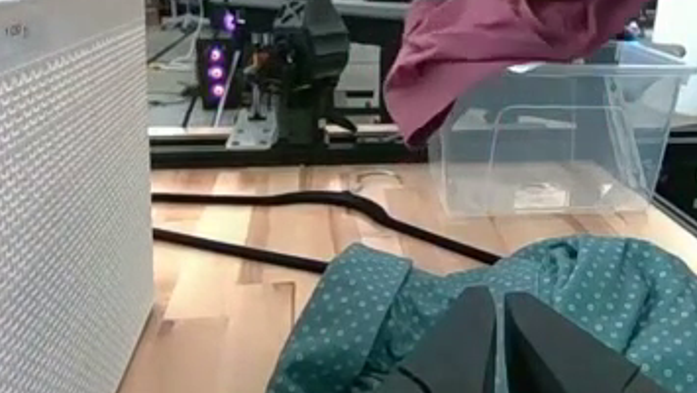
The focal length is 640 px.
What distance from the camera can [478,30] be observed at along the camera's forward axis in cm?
57.5

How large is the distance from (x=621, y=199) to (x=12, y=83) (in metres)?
0.536

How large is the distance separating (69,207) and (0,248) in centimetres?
6.5

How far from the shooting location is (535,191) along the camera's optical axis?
1.998 ft

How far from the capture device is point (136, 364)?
1.312 ft

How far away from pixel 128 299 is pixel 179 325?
0.054 m

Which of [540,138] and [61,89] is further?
[540,138]

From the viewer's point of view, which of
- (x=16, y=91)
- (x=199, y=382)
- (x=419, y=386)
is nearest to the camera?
(x=419, y=386)

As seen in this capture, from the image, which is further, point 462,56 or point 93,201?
point 462,56

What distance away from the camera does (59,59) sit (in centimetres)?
28.6

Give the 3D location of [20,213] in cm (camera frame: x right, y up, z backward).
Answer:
(-11.8, -0.6, -25.1)

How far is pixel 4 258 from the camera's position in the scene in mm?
237

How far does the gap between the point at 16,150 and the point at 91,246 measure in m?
0.087

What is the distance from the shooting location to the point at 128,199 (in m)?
0.387

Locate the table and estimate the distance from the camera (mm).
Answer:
(230, 346), 409 mm

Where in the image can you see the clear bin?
[564, 140]

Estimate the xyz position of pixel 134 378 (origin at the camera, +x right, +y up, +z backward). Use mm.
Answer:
(-122, -106, -388)

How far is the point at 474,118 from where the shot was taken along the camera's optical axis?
0.582 metres

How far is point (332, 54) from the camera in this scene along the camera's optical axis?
712 millimetres
